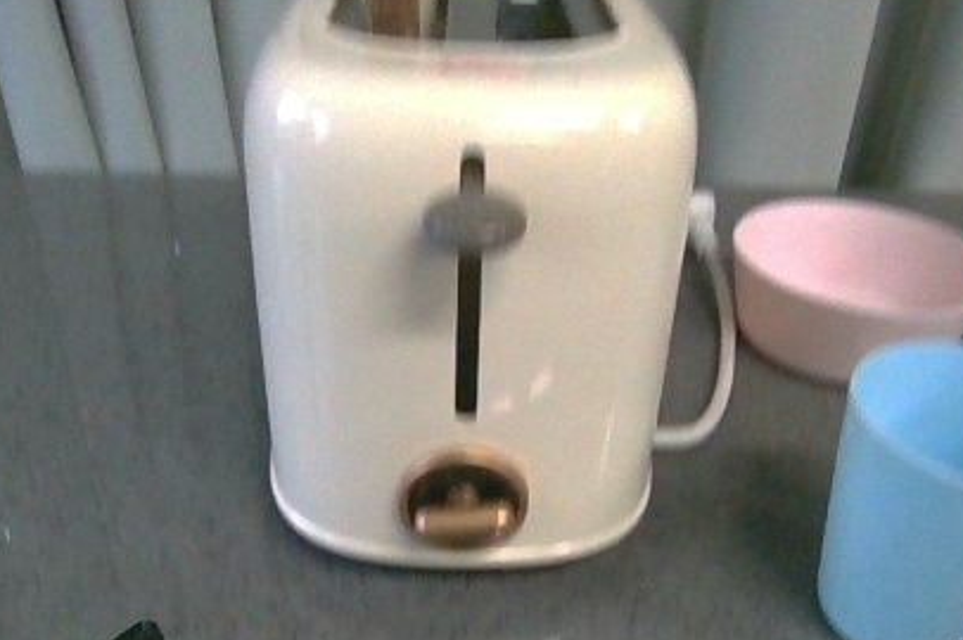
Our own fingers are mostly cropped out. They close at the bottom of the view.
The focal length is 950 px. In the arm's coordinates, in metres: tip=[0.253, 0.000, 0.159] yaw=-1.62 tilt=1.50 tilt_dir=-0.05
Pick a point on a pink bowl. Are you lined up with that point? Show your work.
Pink bowl: at (838, 278)
Where the gripper would land, going straight down: below the picture
Gap right in the picture ≈ 0.188 m
Gap up in the picture ≈ 0.374 m
Picture right, in the arm's axes = (cos(yaw), sin(yaw)) = (cos(-1.62), sin(-1.62)) = (-0.049, -0.999)
Picture up, in the arm's axes = (-sin(yaw), cos(yaw)) = (0.999, -0.049)
Move = gap right · picture right + gap up · picture up = 0.188 · (-0.049, -0.999) + 0.374 · (0.999, -0.049) = (0.364, -0.206) m
New position = tip + move = (0.253, 0.000) + (0.364, -0.206) = (0.617, -0.206) m
Length of the move = √(0.364² + (-0.206)²) = 0.418 m
Lined up (within 0.02 m)? 0.418 ≥ 0.02, so no
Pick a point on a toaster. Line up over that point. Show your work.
Toaster: at (470, 190)
Where the gripper would land, going straight down: below the picture
Gap right in the picture ≈ -0.008 m
Gap up in the picture ≈ 0.148 m
Picture right, in the arm's axes = (cos(yaw), sin(yaw)) = (cos(-1.62), sin(-1.62)) = (-0.049, -0.999)
Picture up, in the arm's axes = (-sin(yaw), cos(yaw)) = (0.999, -0.049)
Move = gap right · picture right + gap up · picture up = -0.008 · (-0.049, -0.999) + 0.148 · (0.999, -0.049) = (0.148, 0.001) m
New position = tip + move = (0.253, 0.000) + (0.148, 0.001) = (0.401, 0.001) m
Length of the move = √(0.148² + 0.001²) = 0.148 m
Lined up before the move (within 0.02 m)? 0.148 ≥ 0.02, so no
